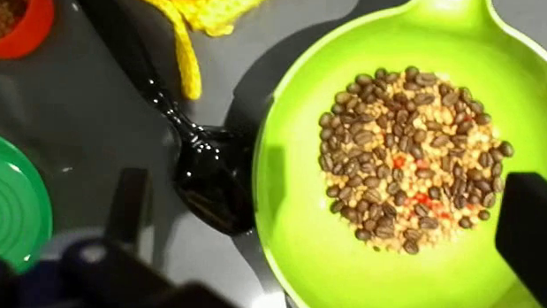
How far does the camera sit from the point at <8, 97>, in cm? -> 42.6 centimeters.
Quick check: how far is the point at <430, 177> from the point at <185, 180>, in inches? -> 6.3 inches.
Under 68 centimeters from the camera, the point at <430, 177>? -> Yes.
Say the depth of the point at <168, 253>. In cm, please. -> 43.5 centimeters.
